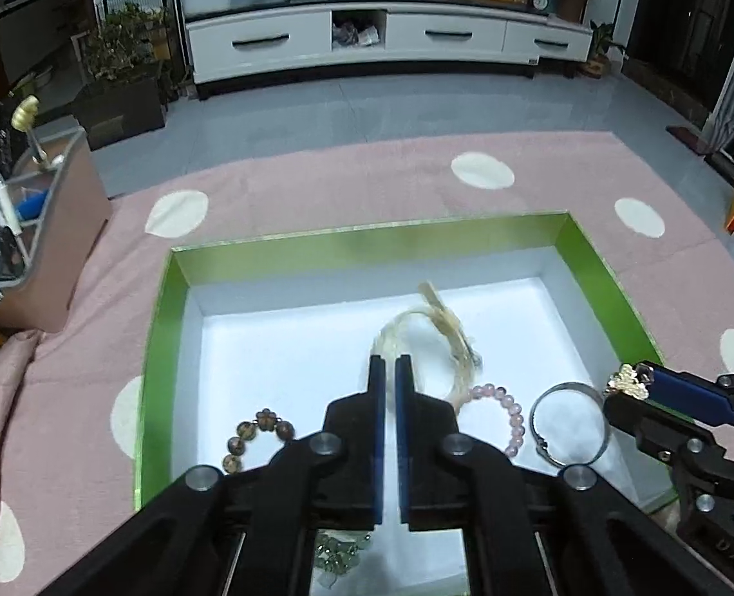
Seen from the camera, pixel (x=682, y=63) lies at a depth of 1725 millimeters.
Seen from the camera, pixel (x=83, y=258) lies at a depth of 308 millimeters.
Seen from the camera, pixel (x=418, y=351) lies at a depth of 267 millimeters.
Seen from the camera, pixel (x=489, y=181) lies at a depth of 391 millimeters.
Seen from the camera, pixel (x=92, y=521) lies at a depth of 181 millimeters.
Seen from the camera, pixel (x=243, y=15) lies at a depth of 1205 millimeters.
